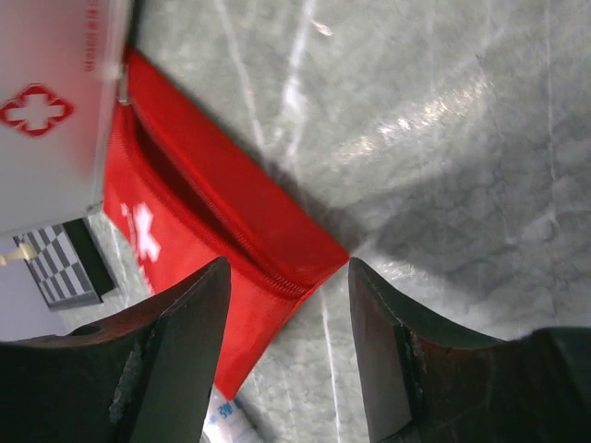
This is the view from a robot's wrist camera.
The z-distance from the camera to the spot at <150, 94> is eight inches.
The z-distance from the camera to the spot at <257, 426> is twelve inches.
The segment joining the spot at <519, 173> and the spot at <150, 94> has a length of seven inches.
